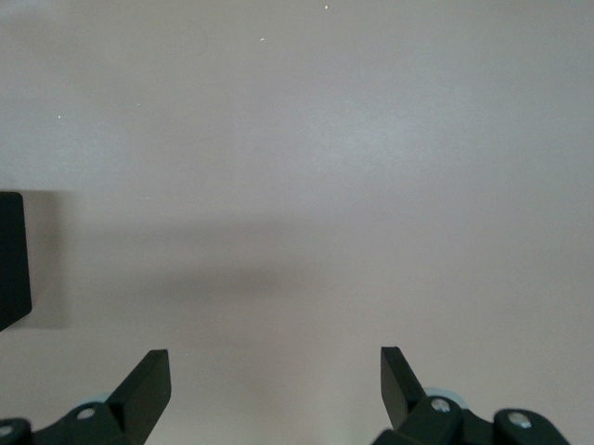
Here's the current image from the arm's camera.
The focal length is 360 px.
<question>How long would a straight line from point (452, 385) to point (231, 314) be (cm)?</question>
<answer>Roughly 41.9 centimeters.</answer>
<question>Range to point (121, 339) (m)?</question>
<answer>Roughly 0.658 meters.</answer>
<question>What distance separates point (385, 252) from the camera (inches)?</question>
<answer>Roughly 24.3 inches.</answer>
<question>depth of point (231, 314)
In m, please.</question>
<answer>Roughly 0.643 meters.</answer>
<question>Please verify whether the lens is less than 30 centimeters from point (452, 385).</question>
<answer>No.</answer>
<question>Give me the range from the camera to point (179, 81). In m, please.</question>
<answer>Roughly 0.587 meters.</answer>
